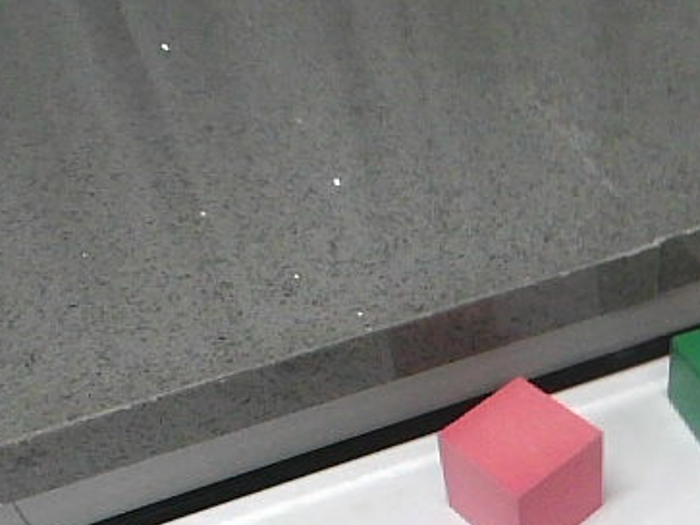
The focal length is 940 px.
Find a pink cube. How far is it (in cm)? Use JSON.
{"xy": [519, 458], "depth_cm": 46.5}
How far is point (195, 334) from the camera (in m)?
0.507
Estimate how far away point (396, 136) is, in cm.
63.0
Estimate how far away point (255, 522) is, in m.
0.536
